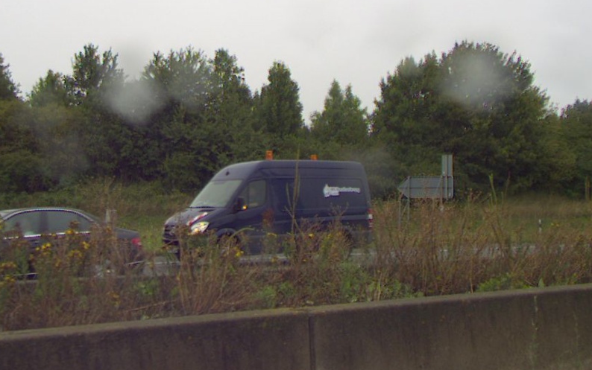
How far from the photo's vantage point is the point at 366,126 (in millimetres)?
58023

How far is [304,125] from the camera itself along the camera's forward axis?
5844cm

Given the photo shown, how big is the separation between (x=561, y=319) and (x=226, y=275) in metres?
2.21

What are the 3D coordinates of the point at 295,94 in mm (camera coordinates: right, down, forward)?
(-175, -6658, 56878)

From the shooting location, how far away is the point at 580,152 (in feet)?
189

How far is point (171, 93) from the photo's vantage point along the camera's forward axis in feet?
176

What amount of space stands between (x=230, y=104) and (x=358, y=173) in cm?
3493

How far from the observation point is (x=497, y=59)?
56706 millimetres

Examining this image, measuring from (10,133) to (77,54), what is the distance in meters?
10.1

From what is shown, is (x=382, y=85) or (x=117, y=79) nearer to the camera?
(x=117, y=79)

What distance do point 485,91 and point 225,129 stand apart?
60.9 ft

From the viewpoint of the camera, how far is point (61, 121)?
51.1 metres

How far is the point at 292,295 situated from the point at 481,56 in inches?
2105

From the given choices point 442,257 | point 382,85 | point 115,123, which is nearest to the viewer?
point 442,257

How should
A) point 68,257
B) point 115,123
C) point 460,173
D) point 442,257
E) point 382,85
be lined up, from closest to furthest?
point 68,257, point 442,257, point 115,123, point 460,173, point 382,85

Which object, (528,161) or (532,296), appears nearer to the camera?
(532,296)

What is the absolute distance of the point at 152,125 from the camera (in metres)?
51.9

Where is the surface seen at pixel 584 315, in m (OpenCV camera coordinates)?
(1.90, 0.85, 5.45)

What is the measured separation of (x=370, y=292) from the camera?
17.8ft

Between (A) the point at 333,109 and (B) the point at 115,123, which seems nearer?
(B) the point at 115,123

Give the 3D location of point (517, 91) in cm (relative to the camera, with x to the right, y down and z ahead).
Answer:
(1527, -637, 5577)

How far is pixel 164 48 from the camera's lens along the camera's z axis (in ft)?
173

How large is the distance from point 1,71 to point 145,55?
13.4m
